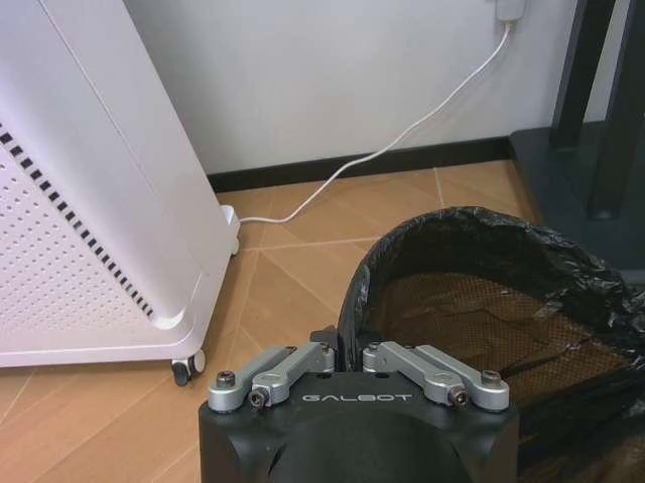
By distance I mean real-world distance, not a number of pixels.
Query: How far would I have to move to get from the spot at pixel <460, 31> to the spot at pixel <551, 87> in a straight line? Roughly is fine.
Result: 23 cm
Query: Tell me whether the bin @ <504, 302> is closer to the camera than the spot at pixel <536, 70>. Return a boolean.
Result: true
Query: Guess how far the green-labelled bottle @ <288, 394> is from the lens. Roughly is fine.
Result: I can't find the green-labelled bottle in this picture.
